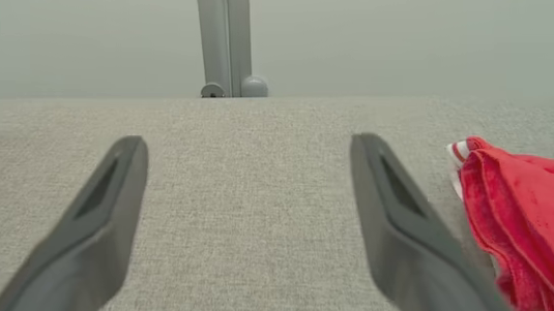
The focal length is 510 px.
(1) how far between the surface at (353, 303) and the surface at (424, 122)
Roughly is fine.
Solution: roughly 20 cm
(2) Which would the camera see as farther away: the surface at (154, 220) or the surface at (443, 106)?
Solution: the surface at (443, 106)
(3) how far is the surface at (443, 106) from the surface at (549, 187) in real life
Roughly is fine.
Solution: roughly 18 cm
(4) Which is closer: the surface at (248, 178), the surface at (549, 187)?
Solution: the surface at (549, 187)
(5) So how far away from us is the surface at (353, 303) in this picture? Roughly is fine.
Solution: roughly 26 cm
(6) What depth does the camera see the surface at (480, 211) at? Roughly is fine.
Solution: roughly 27 cm
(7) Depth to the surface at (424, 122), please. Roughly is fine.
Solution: roughly 41 cm
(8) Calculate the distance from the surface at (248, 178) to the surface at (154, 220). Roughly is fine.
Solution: roughly 7 cm
